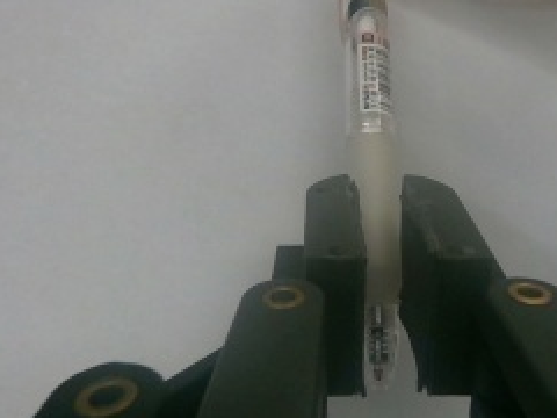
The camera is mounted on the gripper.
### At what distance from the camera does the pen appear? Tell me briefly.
About 0.117 m.

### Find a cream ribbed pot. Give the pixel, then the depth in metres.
This image doesn't seem to have a cream ribbed pot in it.

